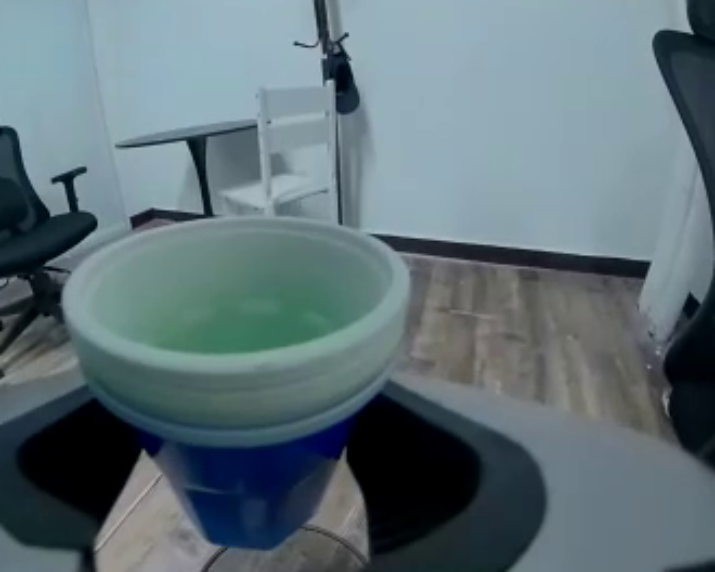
(1) For my depth test, please say which of point (469, 3) and point (373, 230) is the farther object. Reply in plain English.
Solution: Comparing how far point (469, 3) and point (373, 230) are from the camera, the farther is point (373, 230).
(2) distance from camera to point (434, 241)? No need to be exact. Reply in plain English.
Solution: In camera coordinates, point (434, 241) has a depth of 170 centimetres.
(3) Work out how far point (70, 174) is from the camera's viewpoint. No need to be exact. Reply in plain English.
Solution: In camera coordinates, point (70, 174) has a depth of 89 centimetres.
(4) depth of point (388, 22)
No need to be exact. Reply in plain English.
Solution: Looking through the camera, point (388, 22) is about 119 centimetres away.
(5) Is point (102, 50) set back farther from the camera than point (128, 217)? (Y/N)
Solution: N
(6) If I drew a straight line from point (373, 230) to point (388, 22), how long would it be? No need to be exact. Reply in plain English.
Solution: Between point (373, 230) and point (388, 22), the distance is 102 centimetres.
(7) how far apart point (70, 174) and point (469, 3)
No need to be exact. Reply in plain English.
Solution: Point (469, 3) lies at a distance from point (70, 174) of about 183 centimetres.
